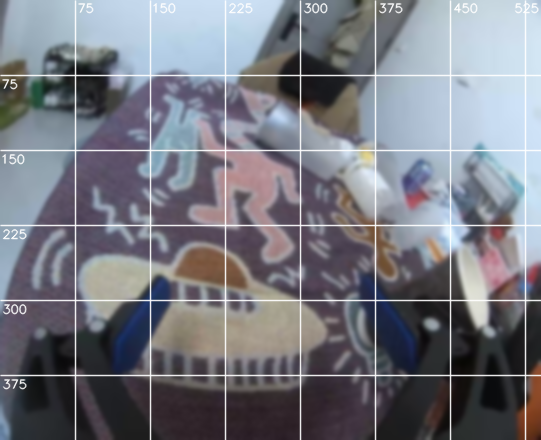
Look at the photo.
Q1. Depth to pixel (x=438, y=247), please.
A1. 48.4 centimeters

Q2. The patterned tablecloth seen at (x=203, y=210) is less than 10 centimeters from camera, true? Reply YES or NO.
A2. NO

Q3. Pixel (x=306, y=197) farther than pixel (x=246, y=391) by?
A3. 20.9 centimeters

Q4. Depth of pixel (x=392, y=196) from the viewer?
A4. 38.7 centimeters

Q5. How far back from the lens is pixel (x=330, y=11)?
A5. 114.1 centimeters

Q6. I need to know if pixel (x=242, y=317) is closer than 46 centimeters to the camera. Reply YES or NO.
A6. YES

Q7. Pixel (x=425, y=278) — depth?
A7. 16.4 centimeters

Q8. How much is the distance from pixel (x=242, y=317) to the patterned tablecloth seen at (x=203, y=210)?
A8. 12.5 centimeters

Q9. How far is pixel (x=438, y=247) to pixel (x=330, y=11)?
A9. 167.3 centimeters

